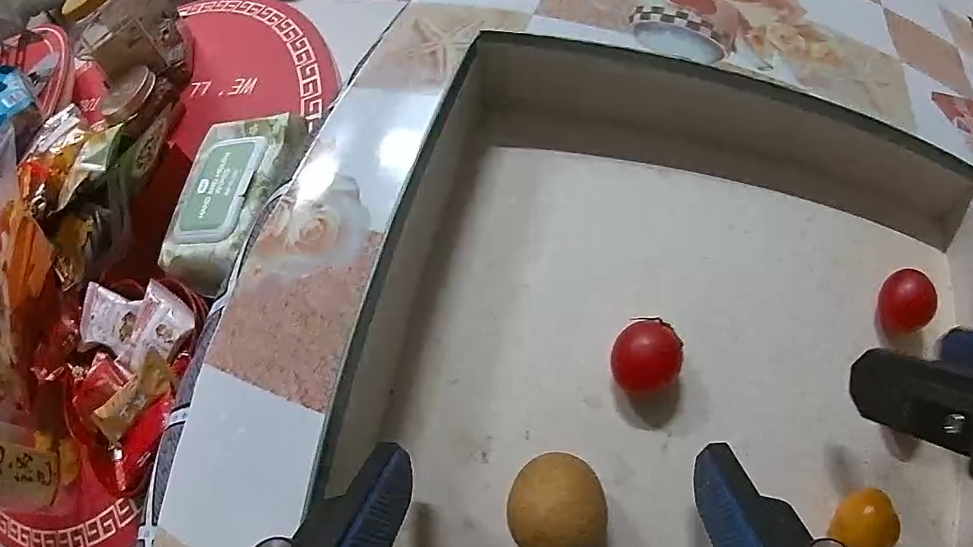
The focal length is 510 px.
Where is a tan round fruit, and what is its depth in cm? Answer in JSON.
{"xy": [554, 503], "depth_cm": 11.0}
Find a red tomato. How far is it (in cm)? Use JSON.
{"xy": [645, 351], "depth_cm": 13.1}
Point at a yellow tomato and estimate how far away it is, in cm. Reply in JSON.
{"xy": [864, 522], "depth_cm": 11.4}
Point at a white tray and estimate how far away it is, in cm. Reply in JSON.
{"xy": [586, 188], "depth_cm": 17.0}
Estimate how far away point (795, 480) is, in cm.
13.6
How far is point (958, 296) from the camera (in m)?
0.160
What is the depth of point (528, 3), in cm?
20.8
